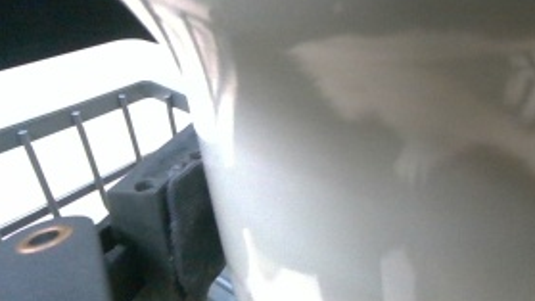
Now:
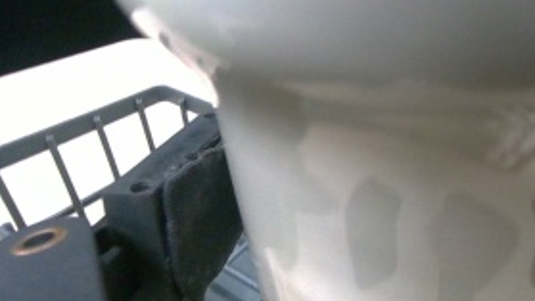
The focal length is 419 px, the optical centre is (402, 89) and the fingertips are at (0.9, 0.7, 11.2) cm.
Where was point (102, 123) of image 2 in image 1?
[81, 119]
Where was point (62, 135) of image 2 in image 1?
[37, 130]
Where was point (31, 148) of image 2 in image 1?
[4, 143]
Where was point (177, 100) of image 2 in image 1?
[163, 96]
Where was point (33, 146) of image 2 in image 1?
[6, 141]
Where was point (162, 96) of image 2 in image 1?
[147, 92]
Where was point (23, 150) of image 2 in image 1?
out of view
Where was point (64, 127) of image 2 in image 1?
[39, 122]
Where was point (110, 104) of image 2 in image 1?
[89, 99]
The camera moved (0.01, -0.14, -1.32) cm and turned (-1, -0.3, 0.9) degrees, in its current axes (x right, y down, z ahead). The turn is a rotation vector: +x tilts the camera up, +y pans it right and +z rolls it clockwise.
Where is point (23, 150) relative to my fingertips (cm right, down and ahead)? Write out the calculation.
Same point in image 1: out of view, so can't triangulate
Depth ≈ 19.6 cm
Right of the camera ≈ -17.9 cm
Down from the camera ≈ 2.9 cm
From the fingertips = (right, down, depth) − fingertips = (-17.9, 2.9, 19.6) − (0.9, 0.7, 11.2) = (-18.8, 2.2, 8.4) cm
Between the fingers? no
